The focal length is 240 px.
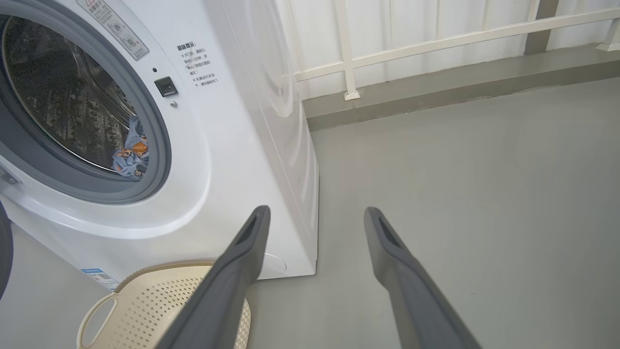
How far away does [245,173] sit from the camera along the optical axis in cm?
34.2

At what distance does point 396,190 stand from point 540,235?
302 mm

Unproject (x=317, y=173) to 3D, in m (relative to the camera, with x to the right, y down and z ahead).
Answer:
(0.025, 0.000, 0.733)

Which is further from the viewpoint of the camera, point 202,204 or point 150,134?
point 202,204

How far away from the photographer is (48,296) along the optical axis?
663mm

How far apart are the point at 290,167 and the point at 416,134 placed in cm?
58.0

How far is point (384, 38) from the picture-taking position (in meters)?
0.93

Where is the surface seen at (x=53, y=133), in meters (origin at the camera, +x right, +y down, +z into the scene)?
(-0.491, -0.077, 0.436)

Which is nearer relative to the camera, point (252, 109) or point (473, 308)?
point (252, 109)

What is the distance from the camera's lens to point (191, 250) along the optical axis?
468 millimetres

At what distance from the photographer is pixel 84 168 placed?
1.481ft

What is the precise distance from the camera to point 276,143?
37.2cm

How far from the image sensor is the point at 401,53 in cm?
93.5

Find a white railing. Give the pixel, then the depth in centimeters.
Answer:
(439, 40), 91.0 centimeters

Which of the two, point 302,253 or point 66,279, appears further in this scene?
point 66,279

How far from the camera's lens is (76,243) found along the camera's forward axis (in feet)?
1.58

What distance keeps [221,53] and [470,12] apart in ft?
3.44

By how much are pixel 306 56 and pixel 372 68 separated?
11.80 inches
